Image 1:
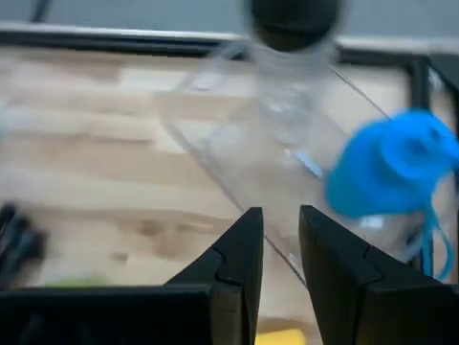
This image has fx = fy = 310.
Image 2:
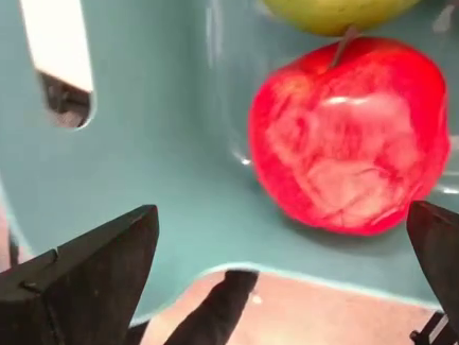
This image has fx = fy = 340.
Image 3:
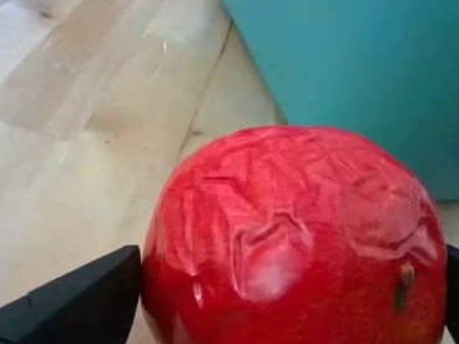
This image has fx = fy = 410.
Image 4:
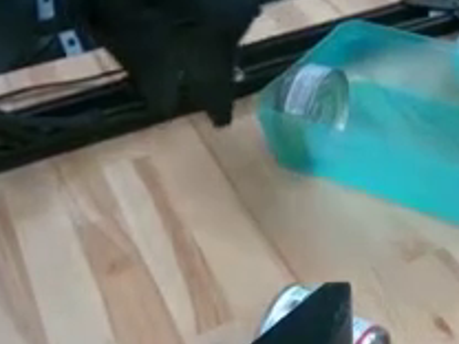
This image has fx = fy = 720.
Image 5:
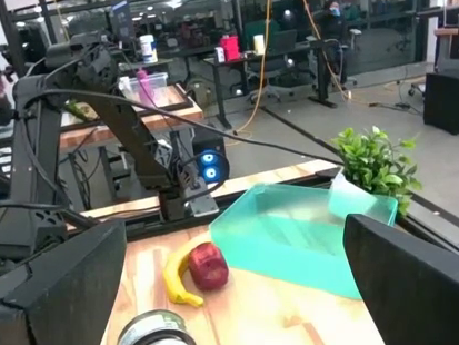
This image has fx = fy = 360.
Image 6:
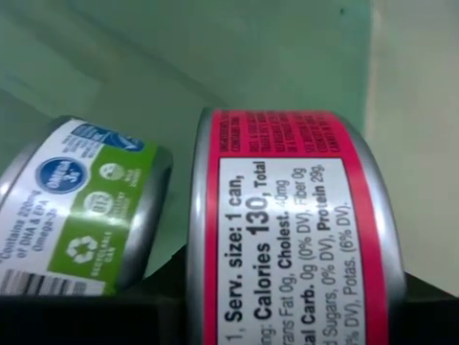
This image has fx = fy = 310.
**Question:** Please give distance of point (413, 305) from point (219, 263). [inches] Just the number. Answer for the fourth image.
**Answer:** 6.4

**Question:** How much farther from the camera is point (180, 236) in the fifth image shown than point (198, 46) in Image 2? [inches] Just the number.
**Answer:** 19.6

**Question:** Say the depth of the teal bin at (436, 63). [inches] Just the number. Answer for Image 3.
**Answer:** 5.4

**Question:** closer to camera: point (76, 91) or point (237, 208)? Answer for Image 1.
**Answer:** point (237, 208)

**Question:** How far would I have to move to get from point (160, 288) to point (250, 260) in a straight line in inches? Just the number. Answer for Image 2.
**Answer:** 1.6

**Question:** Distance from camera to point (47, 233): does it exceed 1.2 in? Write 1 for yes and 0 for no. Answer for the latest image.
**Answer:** 1

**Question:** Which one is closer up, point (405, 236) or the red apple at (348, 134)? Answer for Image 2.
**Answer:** red apple at (348, 134)

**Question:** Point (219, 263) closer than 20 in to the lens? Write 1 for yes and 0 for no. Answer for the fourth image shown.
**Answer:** 0

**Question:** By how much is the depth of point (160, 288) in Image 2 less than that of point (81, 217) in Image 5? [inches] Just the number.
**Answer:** 20.4

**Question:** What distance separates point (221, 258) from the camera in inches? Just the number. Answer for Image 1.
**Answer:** 2.7

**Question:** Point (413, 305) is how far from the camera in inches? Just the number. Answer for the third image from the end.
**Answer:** 21.0

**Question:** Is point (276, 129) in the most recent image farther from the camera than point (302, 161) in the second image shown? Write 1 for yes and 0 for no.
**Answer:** 0

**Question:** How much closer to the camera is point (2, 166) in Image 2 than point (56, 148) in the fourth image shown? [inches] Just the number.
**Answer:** 24.9

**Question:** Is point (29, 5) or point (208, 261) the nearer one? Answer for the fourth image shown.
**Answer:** point (208, 261)

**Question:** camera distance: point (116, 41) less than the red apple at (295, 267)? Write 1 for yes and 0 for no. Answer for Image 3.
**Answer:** 0

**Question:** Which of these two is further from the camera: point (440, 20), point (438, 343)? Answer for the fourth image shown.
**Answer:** point (440, 20)

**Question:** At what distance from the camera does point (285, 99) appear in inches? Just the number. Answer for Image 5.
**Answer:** 201.2

